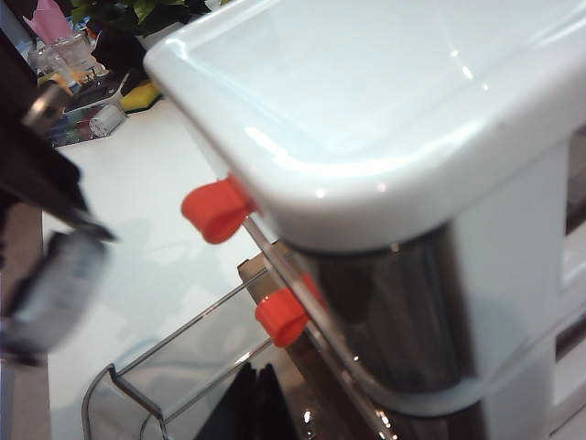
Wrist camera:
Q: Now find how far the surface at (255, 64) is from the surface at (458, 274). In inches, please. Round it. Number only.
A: 3
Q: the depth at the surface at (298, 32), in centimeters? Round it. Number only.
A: 11
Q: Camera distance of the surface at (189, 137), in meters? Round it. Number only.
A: 0.72
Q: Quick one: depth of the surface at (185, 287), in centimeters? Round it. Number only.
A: 44
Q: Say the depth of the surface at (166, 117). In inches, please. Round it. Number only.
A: 33
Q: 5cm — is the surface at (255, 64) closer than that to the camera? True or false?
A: False
